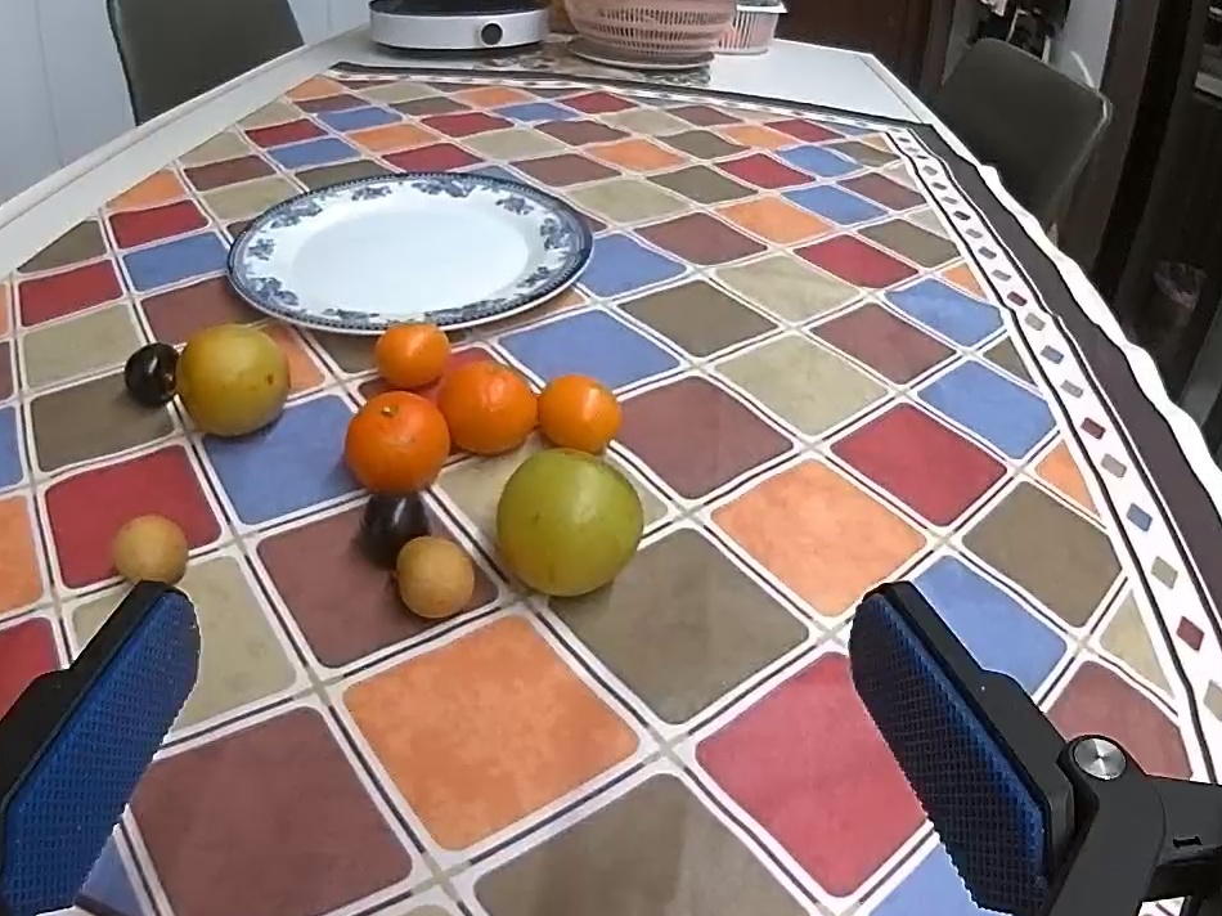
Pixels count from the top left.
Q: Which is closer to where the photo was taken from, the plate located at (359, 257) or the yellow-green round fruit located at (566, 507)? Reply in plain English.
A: From the camera's viewpoint, the closer of the plate located at (359, 257) and the yellow-green round fruit located at (566, 507) is the yellow-green round fruit.
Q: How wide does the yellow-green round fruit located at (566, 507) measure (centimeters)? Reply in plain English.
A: A gripper closing on the yellow-green round fruit located at (566, 507) needs an opening of about 4.6 cm.
